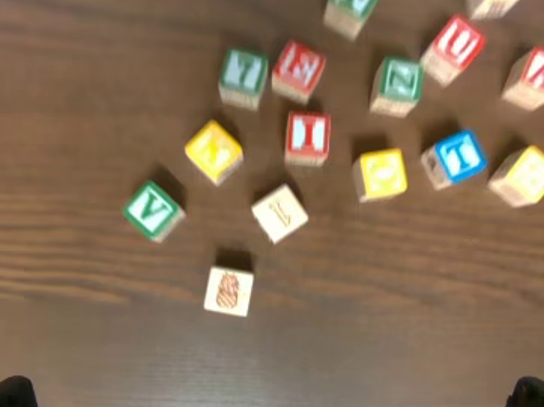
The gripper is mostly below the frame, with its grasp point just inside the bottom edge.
The lateral shift required before the jaws line up with the block located at 212,150 is 39 mm to the left.
The lateral shift required before the jaws line up with the cube located at 526,174 is 187 mm to the right.
